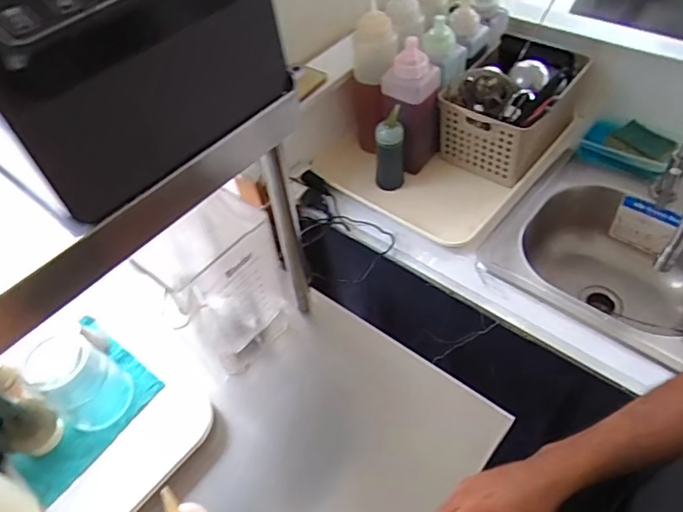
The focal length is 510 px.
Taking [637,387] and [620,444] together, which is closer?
[620,444]

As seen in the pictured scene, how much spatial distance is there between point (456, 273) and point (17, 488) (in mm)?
634

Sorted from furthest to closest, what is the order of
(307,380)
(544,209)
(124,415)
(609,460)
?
(544,209), (307,380), (124,415), (609,460)

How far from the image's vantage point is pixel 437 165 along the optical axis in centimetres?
95.8

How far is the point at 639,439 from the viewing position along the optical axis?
446 millimetres

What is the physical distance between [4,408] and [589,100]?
3.279ft

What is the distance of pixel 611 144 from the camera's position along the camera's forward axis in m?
0.92

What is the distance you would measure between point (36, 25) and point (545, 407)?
773 millimetres

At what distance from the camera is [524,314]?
741mm

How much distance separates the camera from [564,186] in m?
0.91

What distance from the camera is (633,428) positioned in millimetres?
452

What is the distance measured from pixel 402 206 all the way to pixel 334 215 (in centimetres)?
12.1

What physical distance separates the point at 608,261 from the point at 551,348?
316 millimetres

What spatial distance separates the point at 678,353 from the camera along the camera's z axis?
670 mm

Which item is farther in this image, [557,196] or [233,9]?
[557,196]

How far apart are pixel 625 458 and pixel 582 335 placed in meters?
0.29

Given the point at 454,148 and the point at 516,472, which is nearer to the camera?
the point at 516,472

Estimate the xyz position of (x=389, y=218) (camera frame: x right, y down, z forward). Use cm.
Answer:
(8.3, -6.3, 86.4)

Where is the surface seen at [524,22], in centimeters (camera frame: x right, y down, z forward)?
(36.5, -46.6, 100.2)

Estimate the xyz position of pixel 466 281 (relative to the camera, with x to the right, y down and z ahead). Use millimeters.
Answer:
(196, 40, 790)

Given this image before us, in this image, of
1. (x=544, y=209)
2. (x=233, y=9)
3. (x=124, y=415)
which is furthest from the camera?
(x=544, y=209)

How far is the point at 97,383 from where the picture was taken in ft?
2.11

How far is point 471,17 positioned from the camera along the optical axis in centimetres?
91.8
